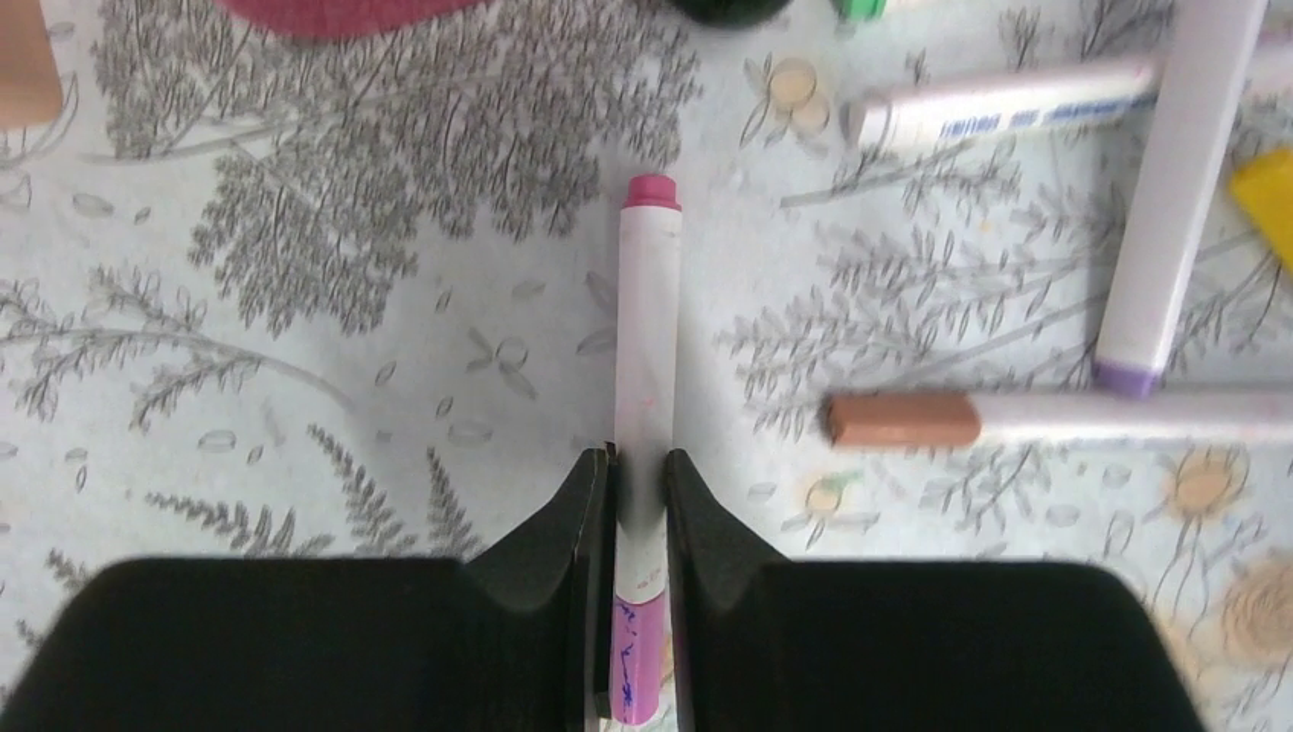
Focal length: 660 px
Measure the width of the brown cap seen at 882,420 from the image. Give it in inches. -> 0.5 inches
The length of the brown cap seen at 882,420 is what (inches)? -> 1.2 inches
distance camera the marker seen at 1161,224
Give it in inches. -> 5.2 inches
